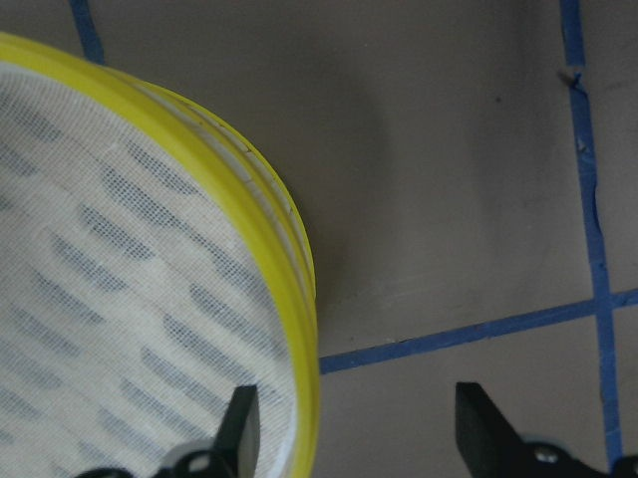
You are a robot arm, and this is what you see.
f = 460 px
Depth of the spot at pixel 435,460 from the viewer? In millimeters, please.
287 millimeters.
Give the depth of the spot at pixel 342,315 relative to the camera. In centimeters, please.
26.8 centimeters.
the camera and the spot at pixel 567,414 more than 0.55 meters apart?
Nope.
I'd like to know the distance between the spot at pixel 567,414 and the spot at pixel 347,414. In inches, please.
5.3 inches.
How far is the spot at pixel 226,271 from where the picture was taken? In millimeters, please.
169 millimeters.
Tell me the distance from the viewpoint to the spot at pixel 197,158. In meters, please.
0.127 meters.
